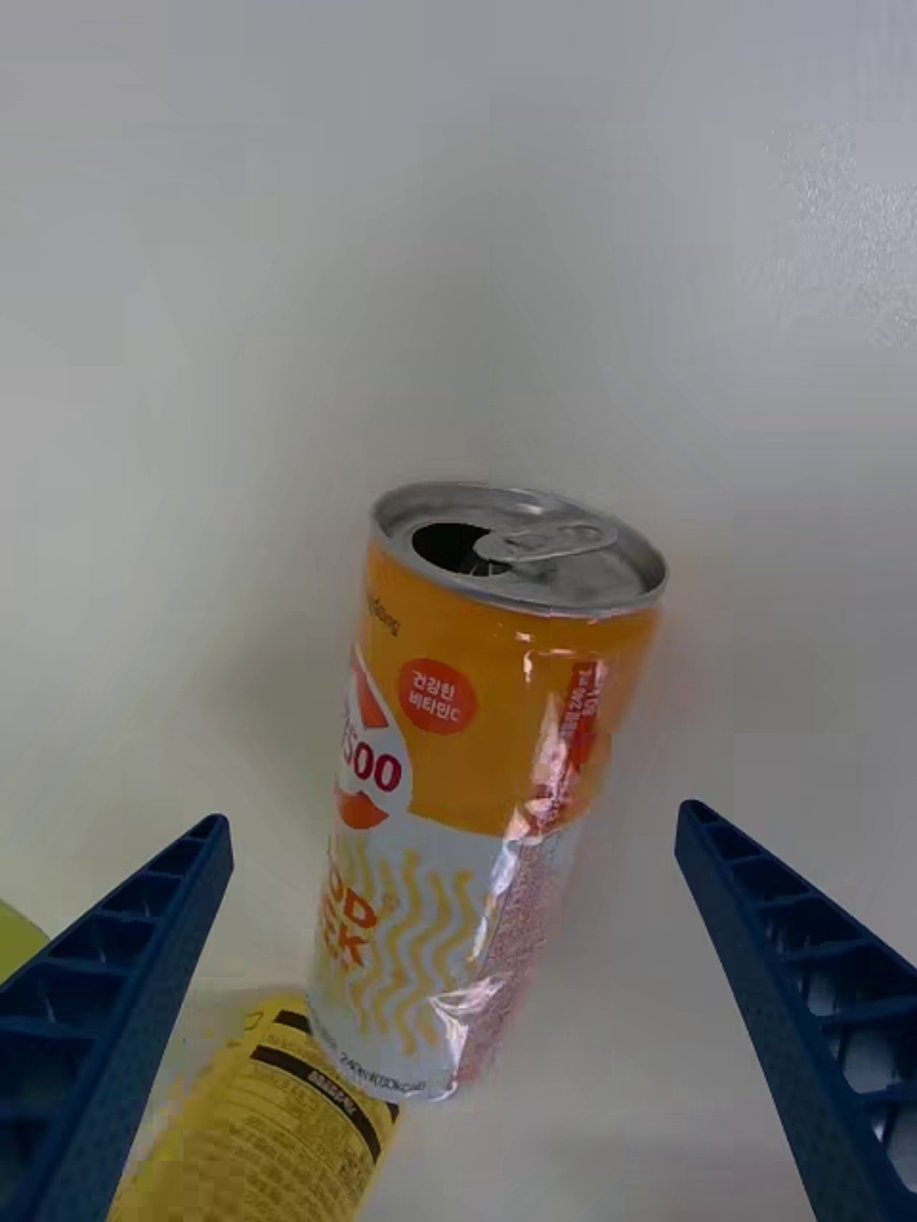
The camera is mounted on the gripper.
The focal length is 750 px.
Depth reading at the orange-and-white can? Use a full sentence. From the lens, the orange-and-white can is about 12.5 cm away.
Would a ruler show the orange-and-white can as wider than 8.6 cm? Nope.
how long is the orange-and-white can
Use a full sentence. Tip to tip, the orange-and-white can measures about 13.6 cm.
